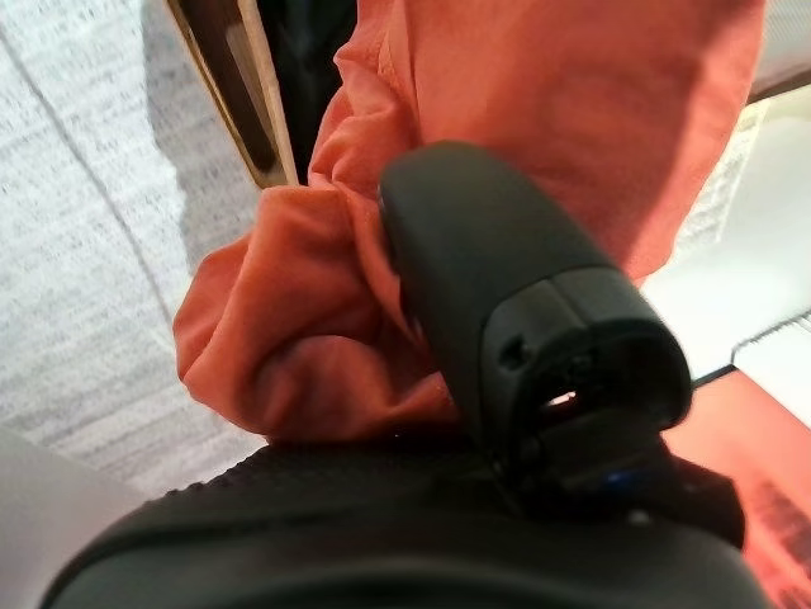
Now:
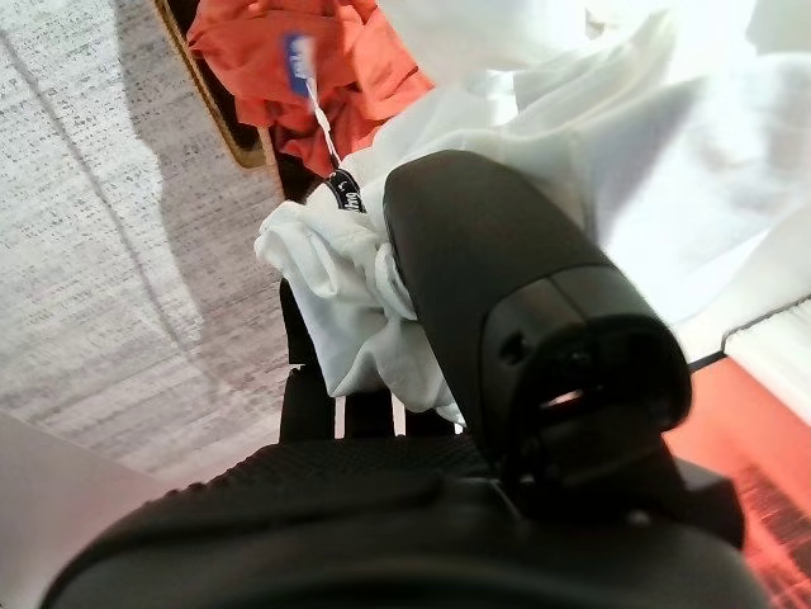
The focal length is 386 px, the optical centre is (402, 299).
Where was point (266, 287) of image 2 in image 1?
hidden
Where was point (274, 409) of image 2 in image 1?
hidden
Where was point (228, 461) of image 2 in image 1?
hidden
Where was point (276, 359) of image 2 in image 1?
hidden
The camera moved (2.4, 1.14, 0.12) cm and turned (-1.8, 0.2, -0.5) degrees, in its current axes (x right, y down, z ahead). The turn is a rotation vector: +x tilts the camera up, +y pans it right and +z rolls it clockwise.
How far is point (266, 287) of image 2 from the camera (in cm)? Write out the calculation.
In image 1: hidden, so can't triangulate
Depth ≈ 76.9 cm
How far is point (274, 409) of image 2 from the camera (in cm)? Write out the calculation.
In image 1: hidden, so can't triangulate
Depth ≈ 99.3 cm
